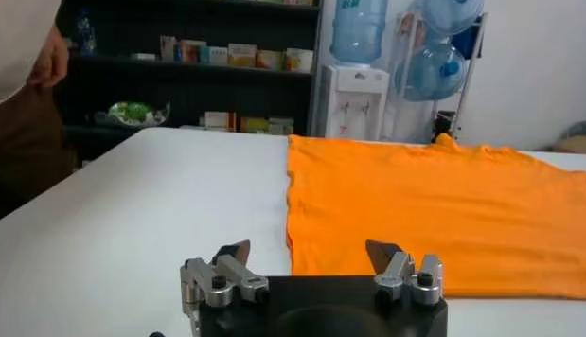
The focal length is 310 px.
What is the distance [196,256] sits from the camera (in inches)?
11.44

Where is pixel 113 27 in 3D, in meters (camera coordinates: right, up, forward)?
(-0.971, 0.757, 1.692)

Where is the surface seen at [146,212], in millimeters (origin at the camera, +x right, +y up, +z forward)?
(-167, -50, 354)

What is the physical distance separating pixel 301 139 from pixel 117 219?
0.385 metres

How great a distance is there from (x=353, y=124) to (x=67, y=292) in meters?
1.487

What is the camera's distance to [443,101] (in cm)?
191.4

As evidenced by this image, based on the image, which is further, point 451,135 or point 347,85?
point 451,135

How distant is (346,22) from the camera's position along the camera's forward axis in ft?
4.894

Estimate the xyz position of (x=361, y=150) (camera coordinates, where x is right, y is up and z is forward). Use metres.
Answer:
(0.134, 0.036, 0.613)

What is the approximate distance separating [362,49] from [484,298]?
4.811 feet

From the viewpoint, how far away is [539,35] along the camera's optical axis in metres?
1.818

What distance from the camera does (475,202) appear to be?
436 mm

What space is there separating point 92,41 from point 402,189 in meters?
1.758

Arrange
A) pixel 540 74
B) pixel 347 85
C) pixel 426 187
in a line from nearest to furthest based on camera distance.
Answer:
pixel 426 187 < pixel 347 85 < pixel 540 74

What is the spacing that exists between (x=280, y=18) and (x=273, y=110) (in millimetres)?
498

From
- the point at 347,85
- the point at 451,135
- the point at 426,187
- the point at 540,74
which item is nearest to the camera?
the point at 426,187

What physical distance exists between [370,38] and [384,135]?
668mm

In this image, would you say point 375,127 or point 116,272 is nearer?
point 116,272

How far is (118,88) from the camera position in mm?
1793

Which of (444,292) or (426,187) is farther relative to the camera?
(426,187)

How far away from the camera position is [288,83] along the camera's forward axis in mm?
1810

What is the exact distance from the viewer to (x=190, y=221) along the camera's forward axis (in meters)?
0.346

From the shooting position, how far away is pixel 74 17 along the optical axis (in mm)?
1658
